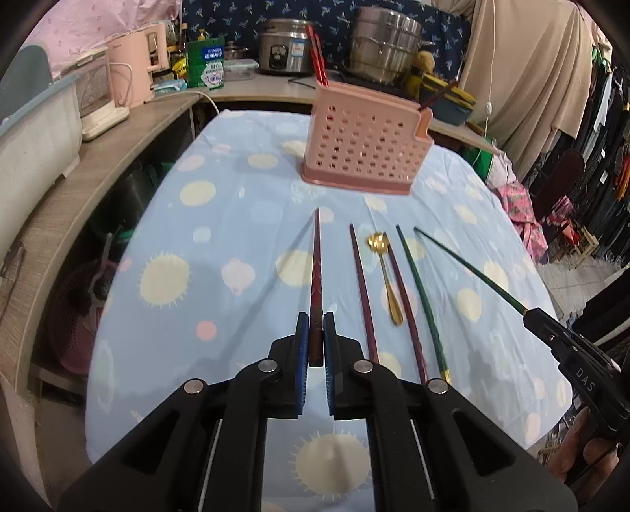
Prompt: Tell me how far into the scene the surface at <286, 165> sits, measured from the camera. Use metres.
Response: About 0.365 m

Prompt: Report the depth value at the surface at <426, 104>. Use metres.
Response: About 0.251 m

Prompt: Do you think the surface at <469, 187> or the surface at <285, 295> is closer to the camera?
Response: The surface at <285, 295>

Prompt: So how far away from us is the surface at <268, 378> in this picture in metres?
Response: About 0.068 m

Prompt: Let me know the depth of the surface at <283, 249>. Use metres.
Response: About 0.268 m

Prompt: Compute the depth of the surface at <195, 94> in camera coordinates. Use metres.
Response: About 0.481 m

Prompt: What's the straight distance from the surface at <426, 104> over to the surface at <285, 295> in metres?
Response: About 0.298 m

